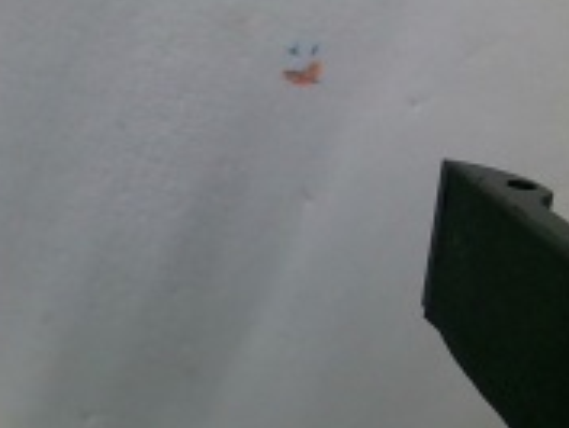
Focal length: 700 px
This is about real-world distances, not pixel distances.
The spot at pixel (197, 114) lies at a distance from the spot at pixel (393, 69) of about 4.9 cm.
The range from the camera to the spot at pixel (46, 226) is 17.8 cm.
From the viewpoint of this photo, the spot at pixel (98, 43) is 16.8 cm away.
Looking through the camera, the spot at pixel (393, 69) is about 17.8 cm away.
